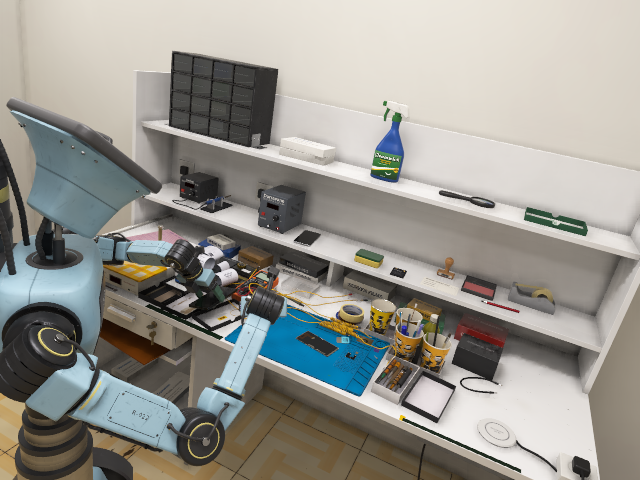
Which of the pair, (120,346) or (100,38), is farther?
(100,38)

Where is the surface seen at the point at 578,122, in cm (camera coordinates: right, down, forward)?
(83.5, -38.0, 150.5)

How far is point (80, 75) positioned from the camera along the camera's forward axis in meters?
2.356

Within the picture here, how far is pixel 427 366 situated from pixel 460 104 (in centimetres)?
90.6

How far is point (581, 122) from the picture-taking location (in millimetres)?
1501

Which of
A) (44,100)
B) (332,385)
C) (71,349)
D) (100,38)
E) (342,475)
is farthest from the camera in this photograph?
(44,100)

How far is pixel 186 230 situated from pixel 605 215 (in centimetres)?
167.6

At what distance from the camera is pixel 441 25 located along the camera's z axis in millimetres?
1597

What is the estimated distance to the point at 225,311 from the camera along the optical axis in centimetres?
156.6

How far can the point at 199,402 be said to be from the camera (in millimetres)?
946

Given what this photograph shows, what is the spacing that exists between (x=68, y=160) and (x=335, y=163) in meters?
1.112

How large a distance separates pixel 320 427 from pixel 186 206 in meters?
1.181

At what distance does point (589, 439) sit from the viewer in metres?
1.268

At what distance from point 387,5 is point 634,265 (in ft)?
3.835

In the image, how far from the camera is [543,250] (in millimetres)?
1617

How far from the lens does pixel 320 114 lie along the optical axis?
1827 millimetres

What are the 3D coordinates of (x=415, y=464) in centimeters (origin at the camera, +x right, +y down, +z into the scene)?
(42.2, 99.3, 205.9)

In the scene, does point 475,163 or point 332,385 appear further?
point 475,163

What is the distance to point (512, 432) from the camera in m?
1.232

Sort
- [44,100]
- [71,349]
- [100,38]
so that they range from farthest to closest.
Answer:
[44,100]
[100,38]
[71,349]

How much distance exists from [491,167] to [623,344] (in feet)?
2.537

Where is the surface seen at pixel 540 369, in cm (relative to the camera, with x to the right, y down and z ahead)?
(73.4, 43.1, 155.1)

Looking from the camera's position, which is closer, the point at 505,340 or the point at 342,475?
the point at 505,340
